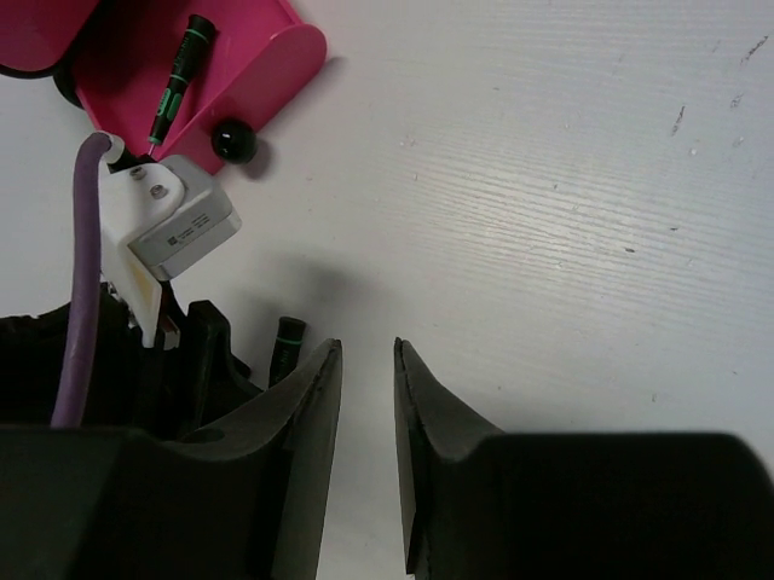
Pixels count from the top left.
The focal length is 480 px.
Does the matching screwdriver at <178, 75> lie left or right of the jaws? left
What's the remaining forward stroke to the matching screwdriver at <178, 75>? 0.254 metres
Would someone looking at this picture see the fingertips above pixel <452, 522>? yes
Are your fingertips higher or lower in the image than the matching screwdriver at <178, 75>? lower
